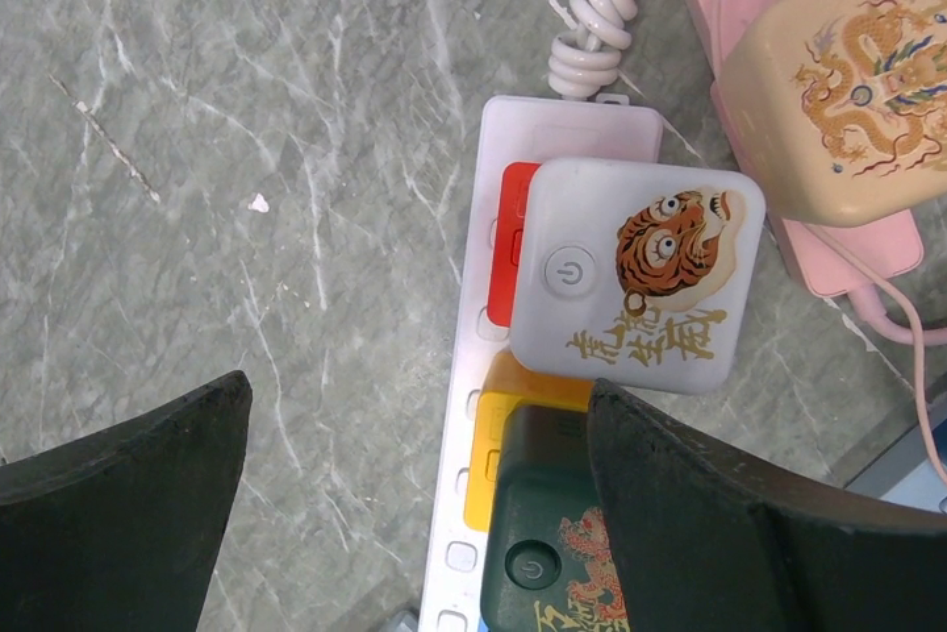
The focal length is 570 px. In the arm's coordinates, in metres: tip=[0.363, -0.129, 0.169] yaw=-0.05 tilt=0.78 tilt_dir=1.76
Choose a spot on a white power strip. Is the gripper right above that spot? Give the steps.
White power strip: pixel (538, 131)
Spot straight below the gripper: (489, 323)
Error right in the picture ≈ 0.021 m
Error up in the picture ≈ 0.086 m
Picture right, in the arm's axes = (cos(yaw), sin(yaw)) = (cos(-0.05), sin(-0.05)) = (0.999, -0.050)
Picture up, in the arm's axes = (-sin(yaw), cos(yaw)) = (0.050, 0.999)
Move = error right × picture right + error up × picture up = 0.021 × (0.999, -0.050) + 0.086 × (0.050, 0.999) = (0.025, 0.085) m
Target = tip + move = (0.363, -0.129) + (0.025, 0.085) = (0.388, -0.044) m
Distance to move = √(0.025² + 0.085²) = 0.089 m
Lined up (within 0.02 m)? 0.089 ≥ 0.02, so no
